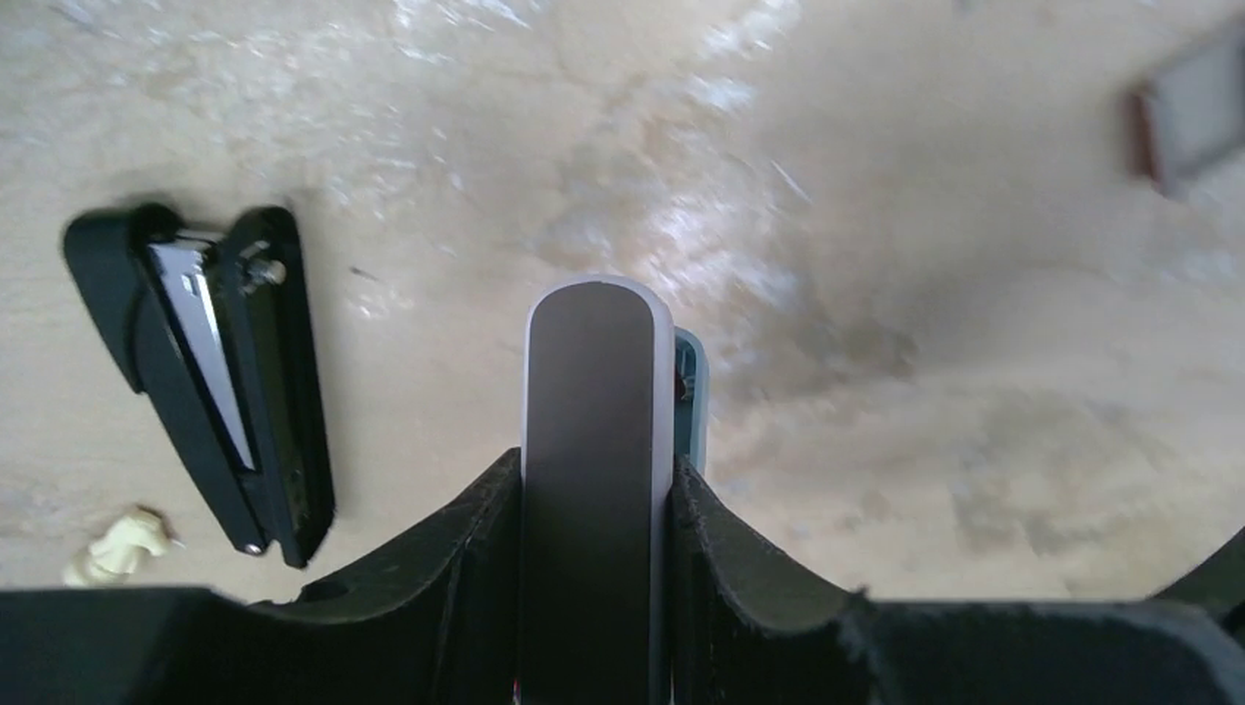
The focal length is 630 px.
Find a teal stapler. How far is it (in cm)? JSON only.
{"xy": [587, 369], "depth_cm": 11.9}
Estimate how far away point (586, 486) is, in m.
0.117
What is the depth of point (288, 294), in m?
0.220
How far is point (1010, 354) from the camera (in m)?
0.256
